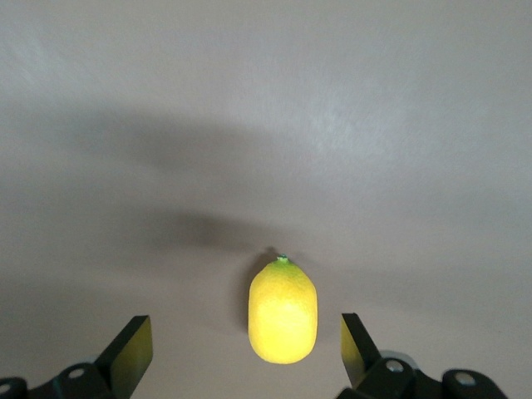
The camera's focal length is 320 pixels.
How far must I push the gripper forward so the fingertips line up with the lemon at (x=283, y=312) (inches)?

2.7 in

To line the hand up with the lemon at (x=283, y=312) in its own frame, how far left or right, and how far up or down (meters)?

right 0.022 m, down 0.030 m

